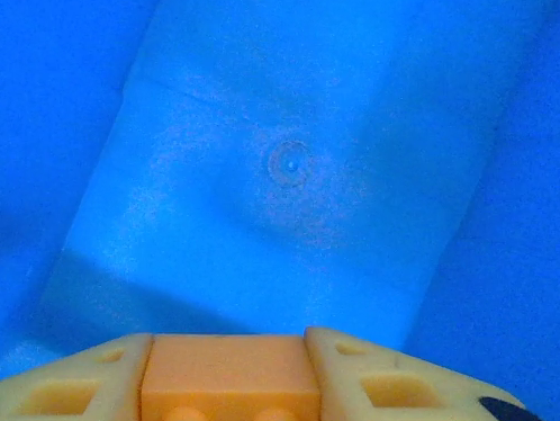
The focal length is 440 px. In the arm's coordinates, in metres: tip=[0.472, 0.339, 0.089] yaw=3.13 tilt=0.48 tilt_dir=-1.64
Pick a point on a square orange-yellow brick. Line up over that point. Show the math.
Square orange-yellow brick: pixel (231, 377)
Spot straight below the gripper: (229, 352)
Error right in the picture ~ 0.000 m
Error up in the picture ~ 0.001 m
Picture right, in the arm's axes = (cos(yaw), sin(yaw)) = (cos(3.13), sin(3.13)) = (-1.000, 0.012)
Picture up, in the arm's axes = (-sin(yaw), cos(yaw)) = (-0.012, -1.000)
Move = error right * picture right + error up * picture up = 0.000 * (-1.000, 0.012) + 0.001 * (-0.012, -1.000) = (0.000, -0.001) m
New position = tip + move = (0.472, 0.339) + (0.000, -0.001) = (0.472, 0.338) m
Distance to move = sqrt(0.000**2 + (-0.001)**2) = 0.001 m
Lined up before the move (within 0.02 m)? 0.001 < 0.02, so yes
